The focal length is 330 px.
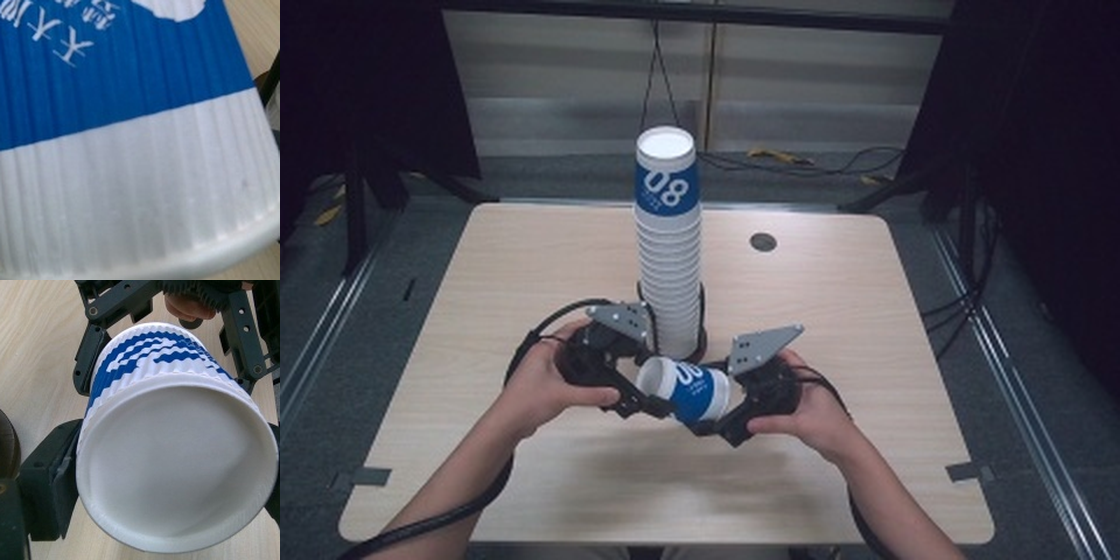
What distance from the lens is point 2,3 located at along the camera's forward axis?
0.177ft

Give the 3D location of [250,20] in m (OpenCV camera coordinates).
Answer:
(0.086, -0.096, 0.275)

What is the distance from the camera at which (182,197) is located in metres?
0.06

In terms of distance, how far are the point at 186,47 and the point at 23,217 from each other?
0.134 feet

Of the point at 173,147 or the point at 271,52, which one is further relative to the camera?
the point at 271,52

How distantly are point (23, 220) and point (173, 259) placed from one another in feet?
0.08

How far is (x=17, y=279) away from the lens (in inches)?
2.24

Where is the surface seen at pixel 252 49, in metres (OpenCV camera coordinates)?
(0.080, -0.067, 0.254)

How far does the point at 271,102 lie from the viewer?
0.613 feet

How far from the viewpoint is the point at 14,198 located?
0.06 meters

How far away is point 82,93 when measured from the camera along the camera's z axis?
54 mm

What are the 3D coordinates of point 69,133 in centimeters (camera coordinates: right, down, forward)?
(-1.2, -0.1, 5.4)

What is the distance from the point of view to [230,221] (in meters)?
0.06

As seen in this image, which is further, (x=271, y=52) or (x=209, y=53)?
(x=271, y=52)

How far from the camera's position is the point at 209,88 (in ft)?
0.20

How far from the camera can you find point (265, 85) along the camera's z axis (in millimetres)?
182

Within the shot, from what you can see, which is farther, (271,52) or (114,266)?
(271,52)

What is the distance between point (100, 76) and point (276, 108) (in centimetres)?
14.8

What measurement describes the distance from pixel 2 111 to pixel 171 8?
0.04 metres
